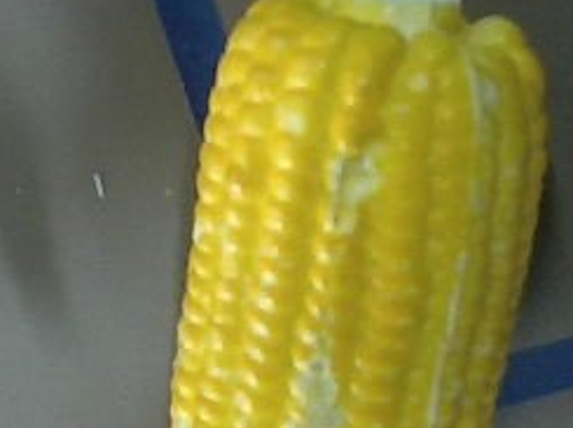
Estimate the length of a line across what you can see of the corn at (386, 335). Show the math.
Actual size ≈ 4.8 cm
Opposite edges: (182, 310), (507, 351)
Apparent size = √((507 - 182)² + (351 - 310)²) = 328 px
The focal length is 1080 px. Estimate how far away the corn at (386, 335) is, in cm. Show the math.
Depth = focal length × actual size / apparent size = 1080 × 4.8 / 328 = 15.8 cm
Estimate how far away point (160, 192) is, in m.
0.193
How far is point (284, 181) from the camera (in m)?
0.146
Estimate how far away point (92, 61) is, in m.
0.189
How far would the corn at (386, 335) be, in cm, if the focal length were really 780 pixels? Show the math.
Depth = focal length × actual size / apparent size = 780 × 4.8 / 328 = 11.4 cm
